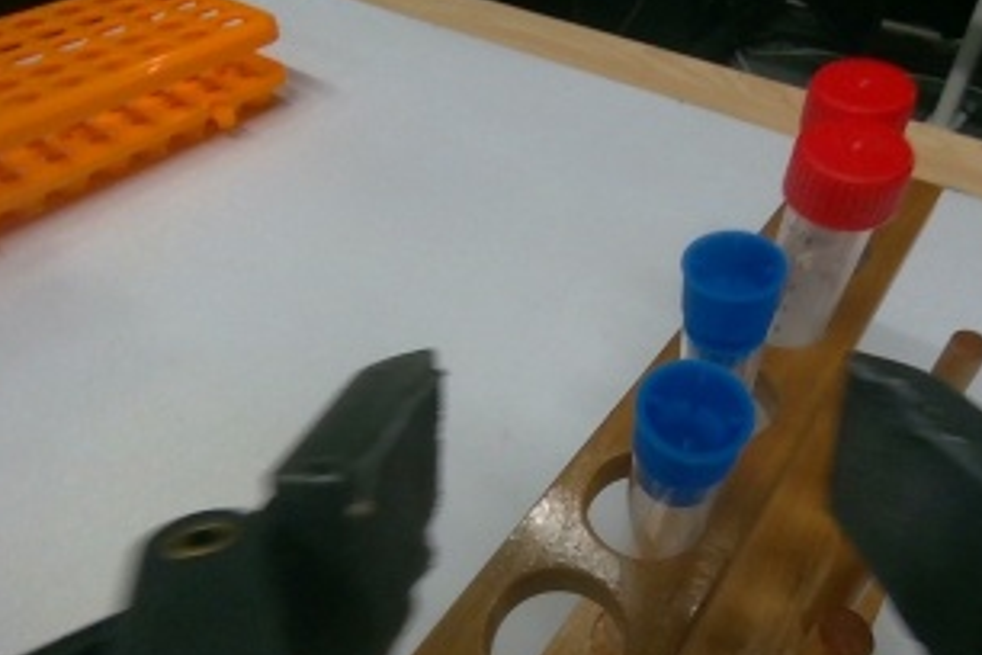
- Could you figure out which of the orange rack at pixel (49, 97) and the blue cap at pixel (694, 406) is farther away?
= orange rack
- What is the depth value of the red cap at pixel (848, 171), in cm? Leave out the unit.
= 12
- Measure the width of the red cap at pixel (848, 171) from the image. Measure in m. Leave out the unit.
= 0.02
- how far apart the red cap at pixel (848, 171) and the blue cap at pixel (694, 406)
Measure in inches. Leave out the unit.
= 2
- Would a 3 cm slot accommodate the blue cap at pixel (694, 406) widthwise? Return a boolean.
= True
